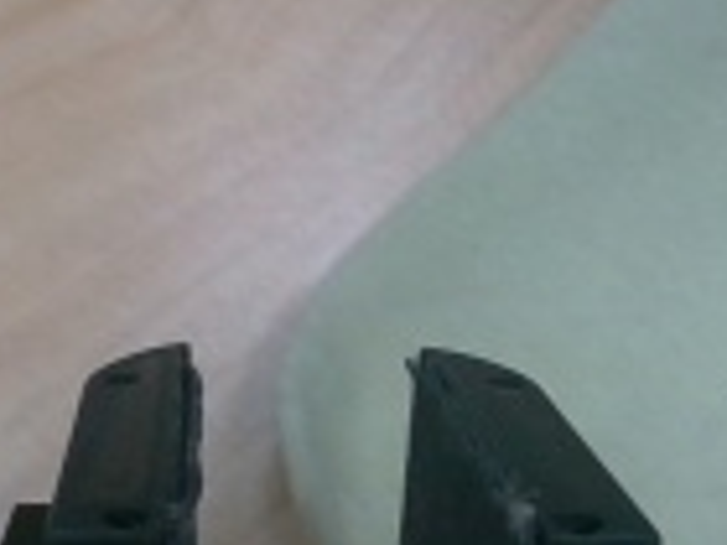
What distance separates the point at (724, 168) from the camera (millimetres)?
178 mm
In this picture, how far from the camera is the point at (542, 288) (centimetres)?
16.3 cm
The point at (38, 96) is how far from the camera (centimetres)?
17.6 cm
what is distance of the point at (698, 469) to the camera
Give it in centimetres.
15.3 cm
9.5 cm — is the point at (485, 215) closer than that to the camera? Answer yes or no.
No
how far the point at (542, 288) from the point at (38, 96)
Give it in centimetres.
8.2 cm
